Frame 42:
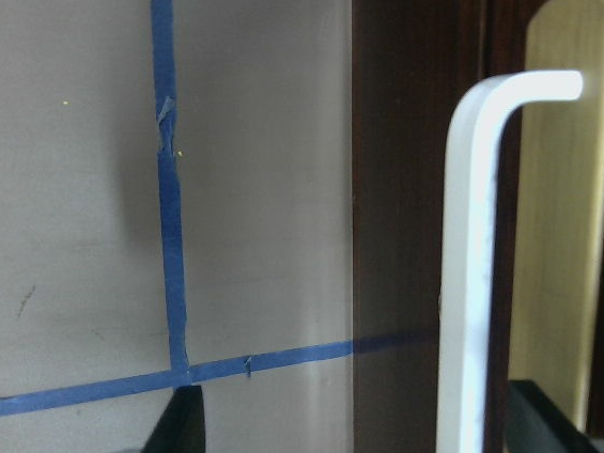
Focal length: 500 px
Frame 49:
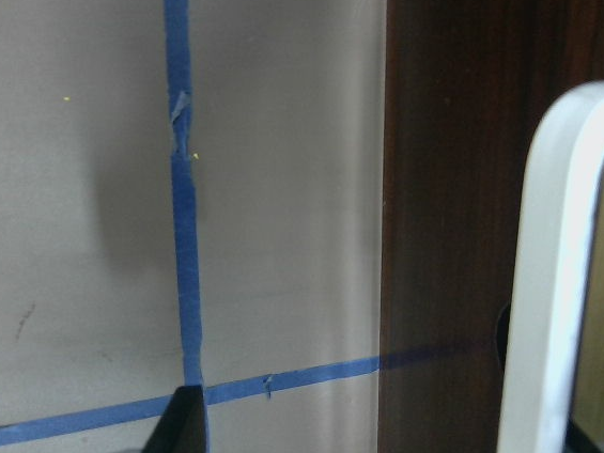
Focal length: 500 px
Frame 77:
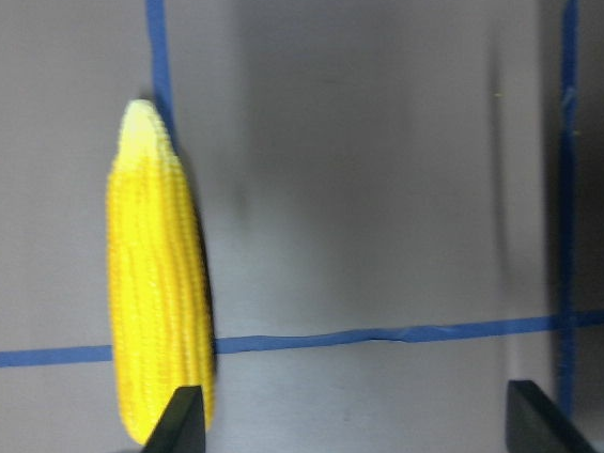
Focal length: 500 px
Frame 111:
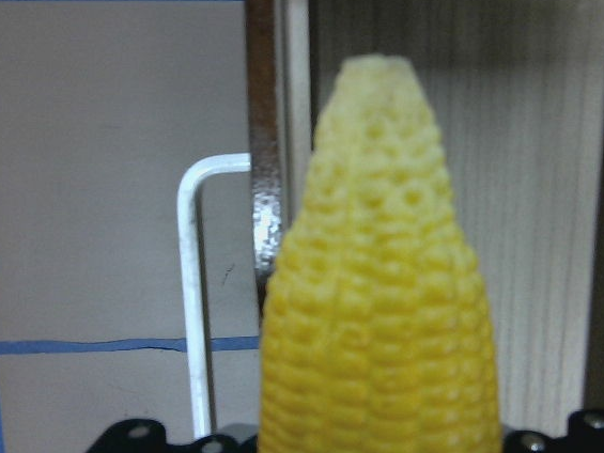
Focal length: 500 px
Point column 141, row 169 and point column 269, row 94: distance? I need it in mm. About 214 mm.
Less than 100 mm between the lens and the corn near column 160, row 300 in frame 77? No.
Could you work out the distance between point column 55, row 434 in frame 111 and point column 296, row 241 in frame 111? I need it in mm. About 363 mm.
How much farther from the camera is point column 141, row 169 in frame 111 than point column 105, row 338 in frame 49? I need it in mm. 114 mm.
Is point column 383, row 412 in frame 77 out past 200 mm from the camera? Yes.
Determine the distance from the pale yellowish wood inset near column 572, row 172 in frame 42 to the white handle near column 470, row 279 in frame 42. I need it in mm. About 38 mm.
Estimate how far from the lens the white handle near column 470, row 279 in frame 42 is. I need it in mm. About 129 mm.
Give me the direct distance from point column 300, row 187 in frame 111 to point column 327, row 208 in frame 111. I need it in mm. About 76 mm.
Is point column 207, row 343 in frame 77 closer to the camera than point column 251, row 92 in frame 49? No.
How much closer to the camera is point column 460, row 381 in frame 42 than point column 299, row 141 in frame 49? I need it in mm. 104 mm.
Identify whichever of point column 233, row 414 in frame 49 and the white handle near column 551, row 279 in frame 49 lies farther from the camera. Point column 233, row 414 in frame 49.
